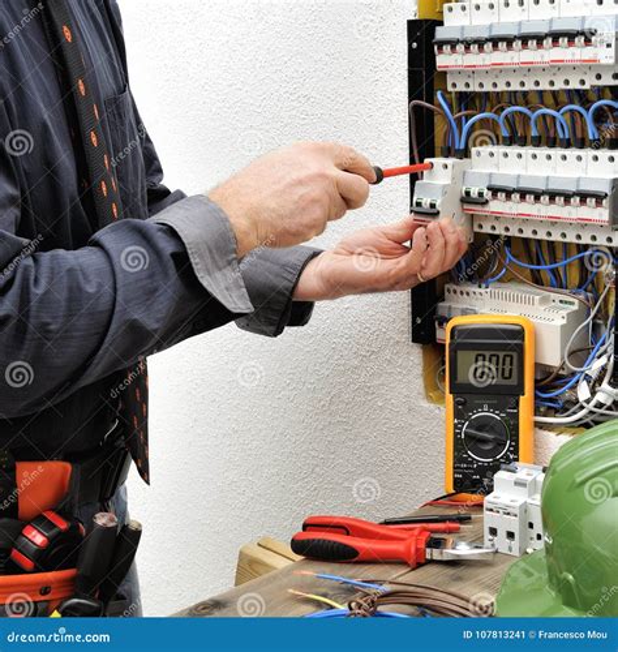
**0.2 ft wide hole, the digital multimeter located at column 488, row 398 pass or not
(Y/N)**
N

**Camera-to-pliers located at column 381, row 543 range? I need it in feet.**
The camera is 5.3 ft from the pliers located at column 381, row 543.

**How much does the digital multimeter located at column 488, row 398 measure along its longest side? I need it in feet.**
I make the digital multimeter located at column 488, row 398 about 0.6 ft.

**How far away does the digital multimeter located at column 488, row 398 sit from the point where this was shot? I need it in feet.**
The camera is 5.9 ft from the digital multimeter located at column 488, row 398.

**Please tell me how long the pliers located at column 381, row 543 is. I need it in feet.**
close to 0.6 ft

**Checking: how far is the pliers located at column 381, row 543 from the digital multimeter located at column 488, row 398? I need it in feet.**
approx 0.9 ft

